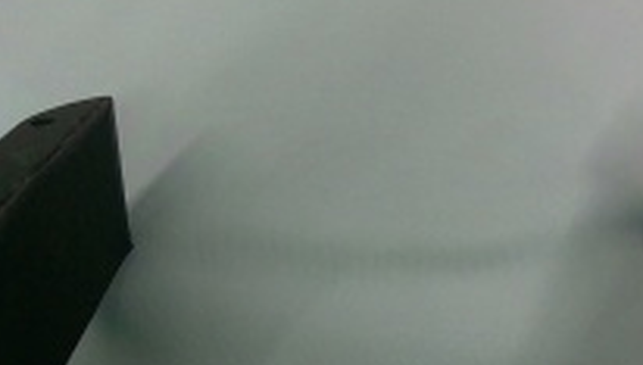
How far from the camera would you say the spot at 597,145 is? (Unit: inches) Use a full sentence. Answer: The depth of the spot at 597,145 is 4.3 inches.
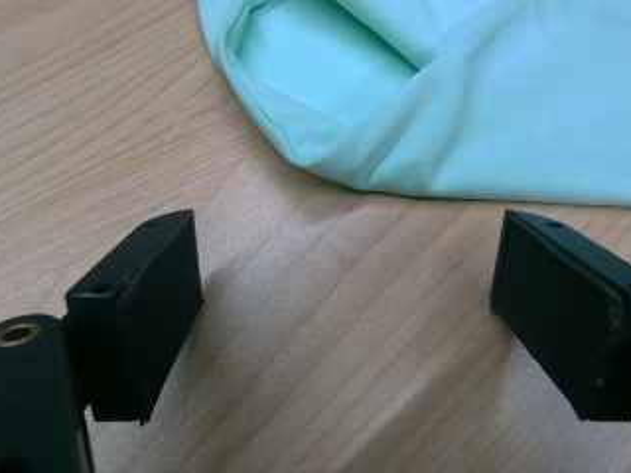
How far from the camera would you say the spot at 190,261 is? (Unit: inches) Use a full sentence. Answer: The depth of the spot at 190,261 is 3.4 inches.
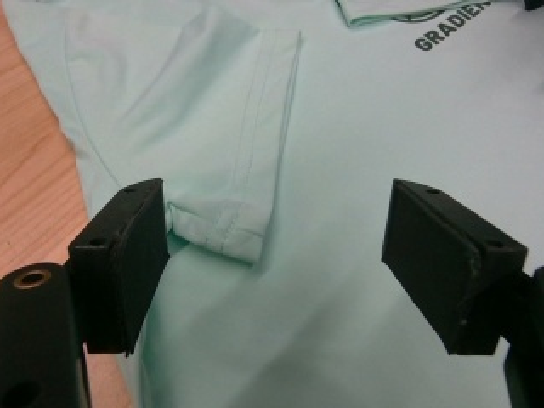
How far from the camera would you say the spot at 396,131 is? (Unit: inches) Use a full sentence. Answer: The depth of the spot at 396,131 is 6.7 inches.
